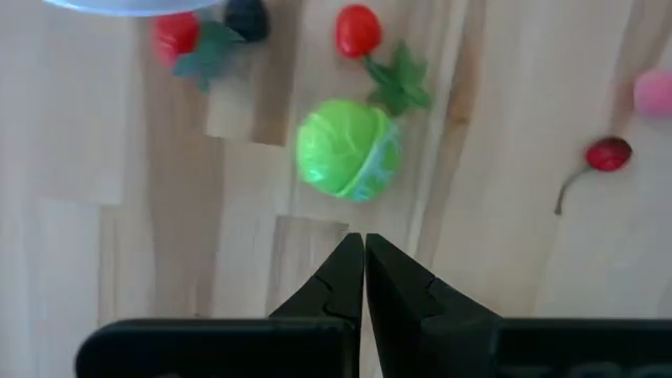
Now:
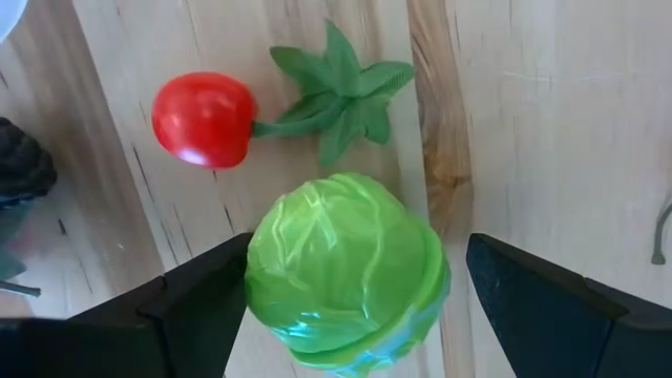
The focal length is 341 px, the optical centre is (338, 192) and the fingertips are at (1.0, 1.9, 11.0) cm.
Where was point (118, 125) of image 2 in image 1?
[304, 22]
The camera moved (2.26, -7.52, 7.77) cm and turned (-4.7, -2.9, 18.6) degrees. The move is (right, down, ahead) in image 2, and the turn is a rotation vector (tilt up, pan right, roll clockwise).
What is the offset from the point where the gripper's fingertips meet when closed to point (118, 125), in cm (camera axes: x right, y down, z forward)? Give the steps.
In image 1: (304, 22)
Lens distortion: small
Without the rotation = (304, 22) rotated by (4.7, 2.9, -18.6) degrees = (261, 6)
Disparity in x = 261 - 118 = 143 px
Pixels from centre = 261 - 338 = -77 px
Depth = (focal length * move right - pixels from centre * move ahead) / disparity = (341 * 2.26 - (-77) * 7.77) / 143 = (770.66 - (-598.29)) / 143 = 1368.95 / 143 = 9.6 cm
Right of the camera = (x - centre x) * depth / focal length = (118 - 338) * 9.6 / 341 = -6.2 cm
Down from the camera = (y - centre y) * depth / focal length = (125 - 192) * 9.6 / 341 = -1.9 cm
From the fingertips = (right, down, depth) - fingertips = (-6.2, -1.9, 9.6) - (1.0, 1.9, 11.0) = (-7.2, -3.8, -1.4) cm
Between the fingers? no
